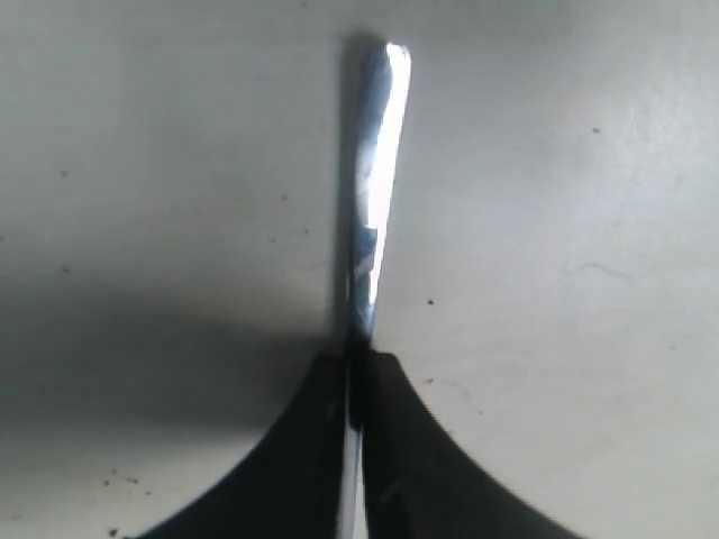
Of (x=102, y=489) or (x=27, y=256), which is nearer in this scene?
(x=27, y=256)

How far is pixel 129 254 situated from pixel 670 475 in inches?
5.92

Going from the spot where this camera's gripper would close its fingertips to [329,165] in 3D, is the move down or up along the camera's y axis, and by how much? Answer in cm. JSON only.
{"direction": "up", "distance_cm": 4.7}

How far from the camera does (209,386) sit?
0.113 metres

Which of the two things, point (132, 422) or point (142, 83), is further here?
point (132, 422)

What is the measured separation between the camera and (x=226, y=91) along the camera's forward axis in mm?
93

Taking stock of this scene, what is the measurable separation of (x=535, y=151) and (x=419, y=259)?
0.031 meters

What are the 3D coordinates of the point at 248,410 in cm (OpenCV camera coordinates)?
(-2.3, 3.4, 11.7)

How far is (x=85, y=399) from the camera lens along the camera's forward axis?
108 millimetres

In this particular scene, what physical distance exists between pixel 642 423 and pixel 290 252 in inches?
4.09

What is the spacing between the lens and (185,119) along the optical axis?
0.093m

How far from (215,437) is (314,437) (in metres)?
0.044

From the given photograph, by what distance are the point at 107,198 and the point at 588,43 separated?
0.297ft

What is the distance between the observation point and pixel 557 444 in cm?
13.9

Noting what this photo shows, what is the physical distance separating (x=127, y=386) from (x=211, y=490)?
48 mm

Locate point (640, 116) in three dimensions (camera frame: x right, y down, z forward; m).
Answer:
(0.056, -0.026, 0.111)

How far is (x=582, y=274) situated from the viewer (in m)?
0.122

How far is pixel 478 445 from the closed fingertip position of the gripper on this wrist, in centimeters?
3.6

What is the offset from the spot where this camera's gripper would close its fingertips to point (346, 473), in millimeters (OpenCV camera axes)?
(-2, 19, 6)

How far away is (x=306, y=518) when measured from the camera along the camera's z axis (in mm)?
62

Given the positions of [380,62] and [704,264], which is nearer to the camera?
[380,62]

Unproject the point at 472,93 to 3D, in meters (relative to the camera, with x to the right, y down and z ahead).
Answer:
(0.021, -0.028, 0.102)

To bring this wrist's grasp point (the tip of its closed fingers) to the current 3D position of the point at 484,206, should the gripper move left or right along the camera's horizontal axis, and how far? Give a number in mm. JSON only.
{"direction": "right", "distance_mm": 26}

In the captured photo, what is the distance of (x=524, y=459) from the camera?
0.139 m

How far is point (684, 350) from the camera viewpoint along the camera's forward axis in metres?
0.138
